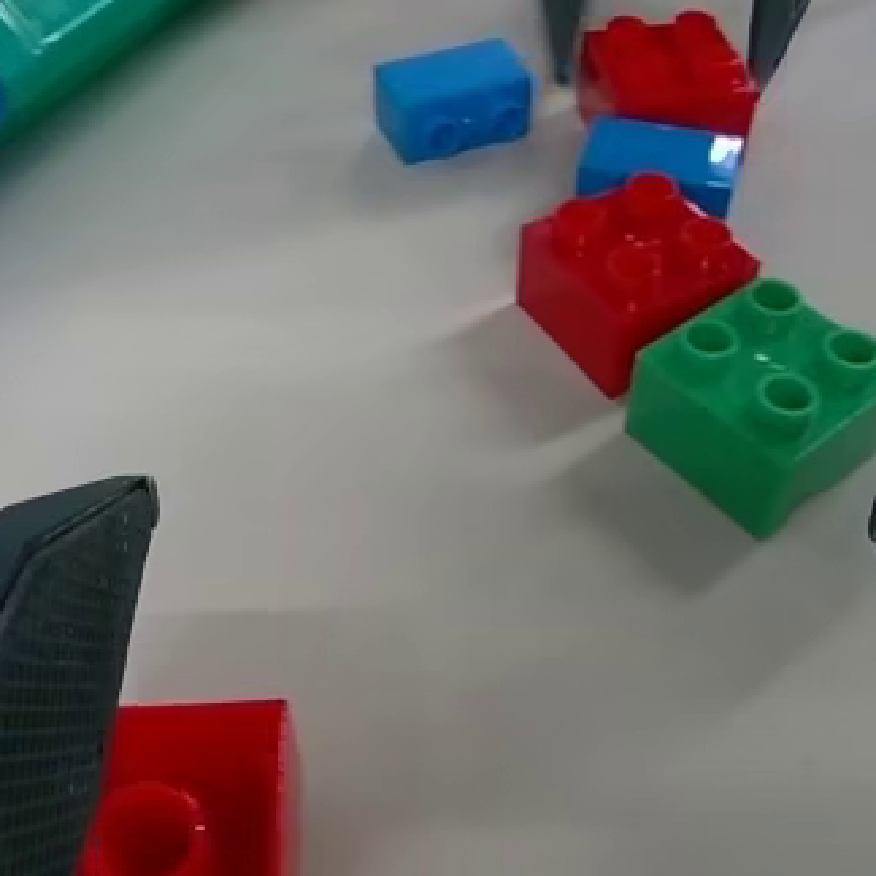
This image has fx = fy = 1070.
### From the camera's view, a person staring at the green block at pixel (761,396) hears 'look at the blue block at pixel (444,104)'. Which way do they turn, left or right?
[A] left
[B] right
A

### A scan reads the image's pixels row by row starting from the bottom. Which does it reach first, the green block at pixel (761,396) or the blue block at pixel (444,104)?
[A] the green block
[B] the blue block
A

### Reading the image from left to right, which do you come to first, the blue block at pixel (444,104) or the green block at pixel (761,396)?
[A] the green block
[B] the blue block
B

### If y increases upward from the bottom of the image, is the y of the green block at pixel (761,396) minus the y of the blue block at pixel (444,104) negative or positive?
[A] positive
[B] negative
B

